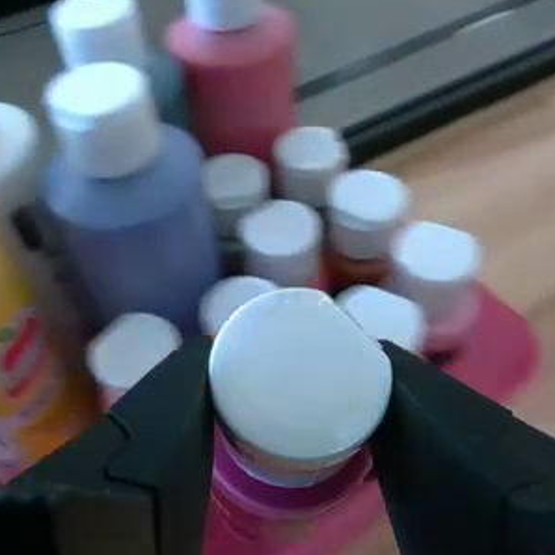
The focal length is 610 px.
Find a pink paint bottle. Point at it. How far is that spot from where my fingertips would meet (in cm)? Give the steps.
Where the fingertips would meet: at (290, 364), depth ≈ 11.0 cm
Pink paint bottle: at (295, 406), depth ≈ 8.5 cm
Ahead = object depth − fingertip depth = 8.5 − 11.0 = -2.5 cm
Right of the fingertips ≈ -0.2 cm
Down from the fingertips ≈ 0.2 cm
Straight-line distance = √(ahead² + right² + down²) = √((-2.5)² + (-0.2)² + 0.2²) = 2.5 cm
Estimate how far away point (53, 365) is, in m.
0.21
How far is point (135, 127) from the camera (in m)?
0.17
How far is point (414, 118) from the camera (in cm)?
37.6
